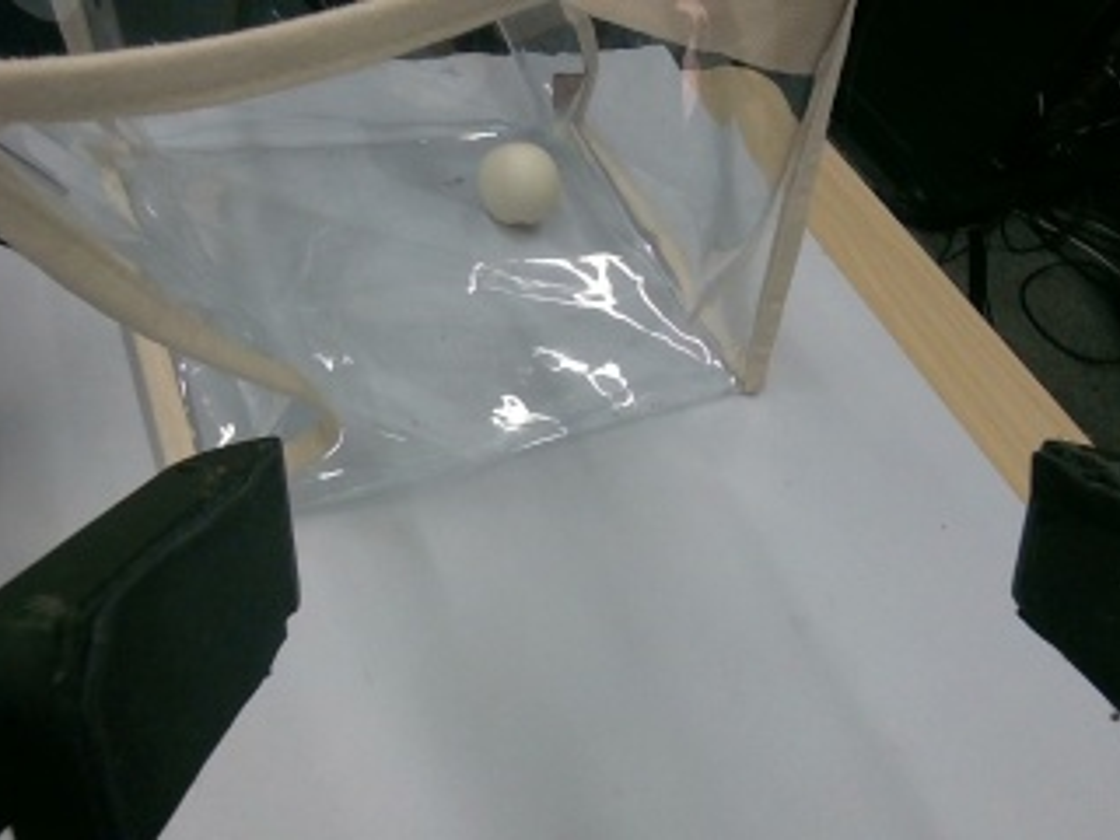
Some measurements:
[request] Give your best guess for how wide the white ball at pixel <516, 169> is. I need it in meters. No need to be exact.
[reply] 0.04
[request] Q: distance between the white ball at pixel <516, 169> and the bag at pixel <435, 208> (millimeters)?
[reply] 47
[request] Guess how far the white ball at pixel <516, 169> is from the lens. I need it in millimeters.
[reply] 368
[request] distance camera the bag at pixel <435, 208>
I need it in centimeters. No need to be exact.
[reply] 38
